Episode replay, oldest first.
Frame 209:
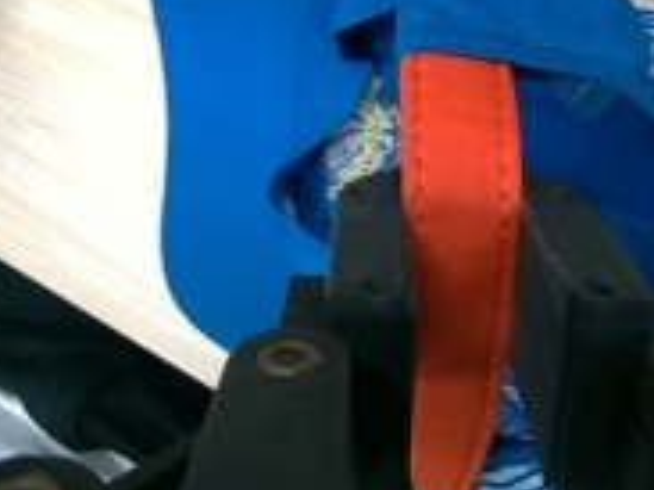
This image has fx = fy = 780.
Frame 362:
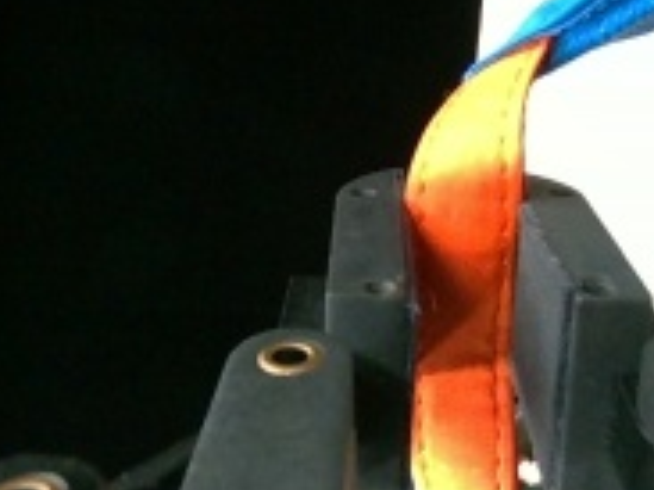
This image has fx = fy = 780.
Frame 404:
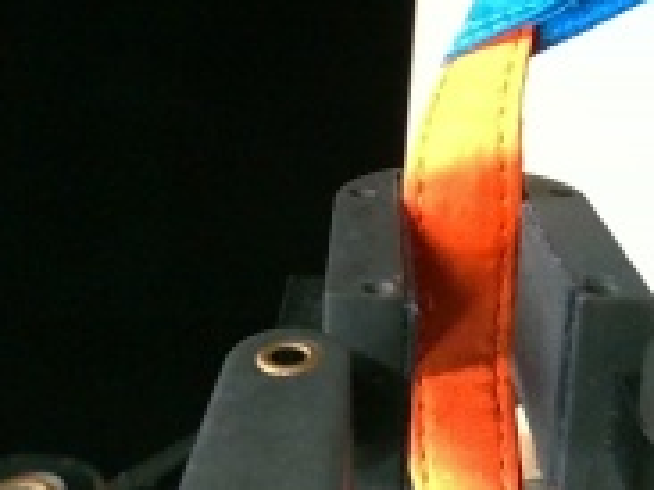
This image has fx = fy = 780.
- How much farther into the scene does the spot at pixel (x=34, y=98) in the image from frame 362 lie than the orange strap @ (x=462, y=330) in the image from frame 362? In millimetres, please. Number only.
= 970
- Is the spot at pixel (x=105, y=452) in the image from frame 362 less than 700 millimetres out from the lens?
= No
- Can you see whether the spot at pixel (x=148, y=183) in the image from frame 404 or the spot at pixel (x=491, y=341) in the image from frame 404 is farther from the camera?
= spot at pixel (x=148, y=183) in the image from frame 404
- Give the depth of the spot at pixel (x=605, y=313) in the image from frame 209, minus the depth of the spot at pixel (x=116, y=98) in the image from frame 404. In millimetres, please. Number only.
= -1050
